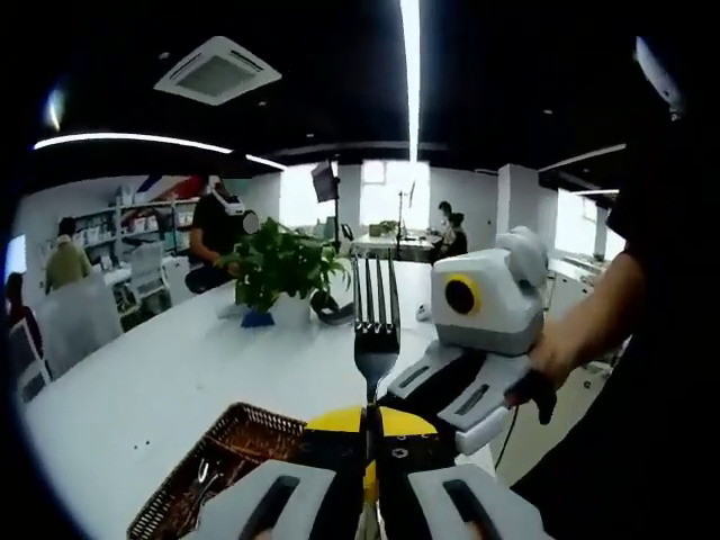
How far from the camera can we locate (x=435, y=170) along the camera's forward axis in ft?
15.434

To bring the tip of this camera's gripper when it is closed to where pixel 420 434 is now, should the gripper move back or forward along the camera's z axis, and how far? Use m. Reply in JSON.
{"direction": "back", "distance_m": 0.046}

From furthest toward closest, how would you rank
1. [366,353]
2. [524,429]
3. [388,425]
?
[524,429] > [366,353] > [388,425]

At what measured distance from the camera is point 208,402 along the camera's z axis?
1.216ft

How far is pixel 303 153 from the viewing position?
4.837 meters

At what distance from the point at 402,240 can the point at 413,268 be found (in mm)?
1769

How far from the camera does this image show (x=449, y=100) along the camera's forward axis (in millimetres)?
2277

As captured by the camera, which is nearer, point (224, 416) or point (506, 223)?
point (224, 416)

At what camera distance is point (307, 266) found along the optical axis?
23.93 inches

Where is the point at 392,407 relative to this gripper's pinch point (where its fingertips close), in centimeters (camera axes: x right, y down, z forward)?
(1.4, 2.4, 1.9)

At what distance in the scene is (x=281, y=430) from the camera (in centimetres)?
33.2

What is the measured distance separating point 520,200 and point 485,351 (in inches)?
191.66

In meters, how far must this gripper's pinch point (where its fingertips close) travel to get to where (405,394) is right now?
0.033

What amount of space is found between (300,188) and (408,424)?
19.536ft

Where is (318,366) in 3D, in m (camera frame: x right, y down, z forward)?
(-0.135, 0.175, 0.547)

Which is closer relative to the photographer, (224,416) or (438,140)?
(224,416)

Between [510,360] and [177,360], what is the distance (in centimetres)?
73.6

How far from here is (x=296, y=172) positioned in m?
5.059

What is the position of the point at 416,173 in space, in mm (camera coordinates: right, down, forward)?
(949, -2711, 4829)

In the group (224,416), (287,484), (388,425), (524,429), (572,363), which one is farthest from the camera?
(524,429)

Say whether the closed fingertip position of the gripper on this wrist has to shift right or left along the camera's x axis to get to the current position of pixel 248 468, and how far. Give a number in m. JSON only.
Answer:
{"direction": "left", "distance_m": 0.174}

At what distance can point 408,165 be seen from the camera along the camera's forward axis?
4.870 metres

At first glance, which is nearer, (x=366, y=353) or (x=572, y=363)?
(x=366, y=353)

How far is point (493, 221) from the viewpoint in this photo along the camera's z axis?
4.655 m

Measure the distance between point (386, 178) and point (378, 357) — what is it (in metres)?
5.597

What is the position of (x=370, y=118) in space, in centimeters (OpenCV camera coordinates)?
(-6.9, -293.0, 319.1)

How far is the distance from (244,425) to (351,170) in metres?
5.765
